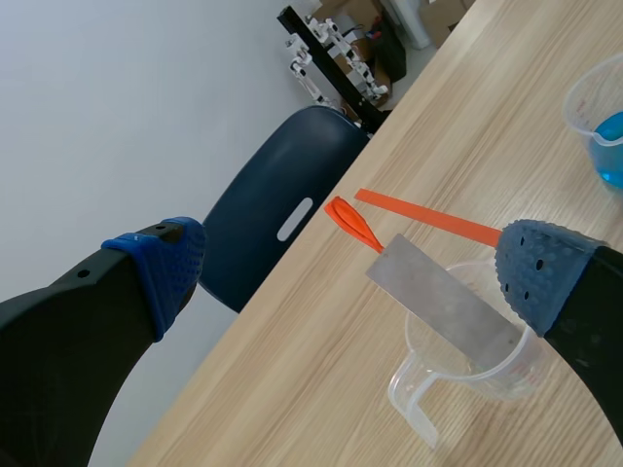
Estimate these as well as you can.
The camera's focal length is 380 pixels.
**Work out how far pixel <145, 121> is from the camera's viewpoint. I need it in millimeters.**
1160

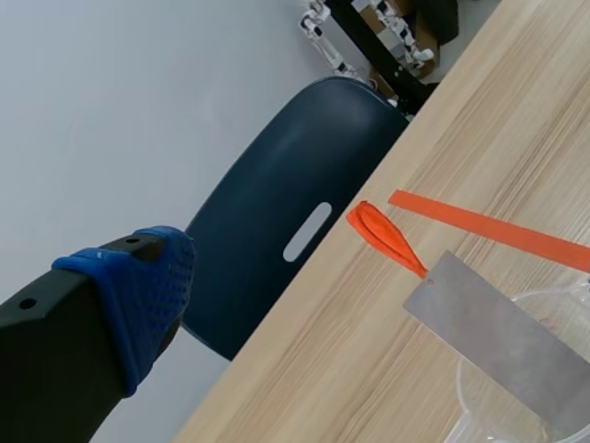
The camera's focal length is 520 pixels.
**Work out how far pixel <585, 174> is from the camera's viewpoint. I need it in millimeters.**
418

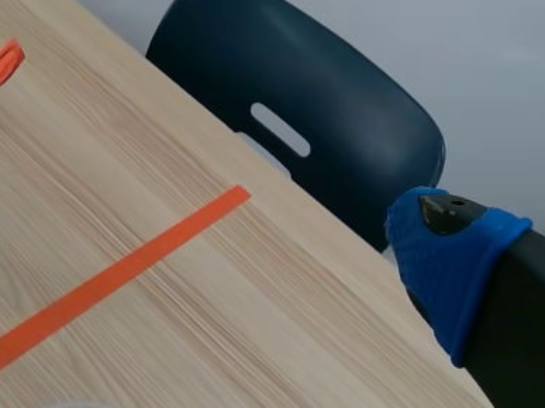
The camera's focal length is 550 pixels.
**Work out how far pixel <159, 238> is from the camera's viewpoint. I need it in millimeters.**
484

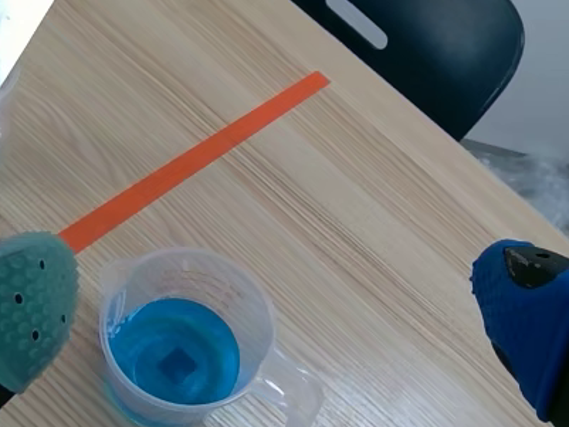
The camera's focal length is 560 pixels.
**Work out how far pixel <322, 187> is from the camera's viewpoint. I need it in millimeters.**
498

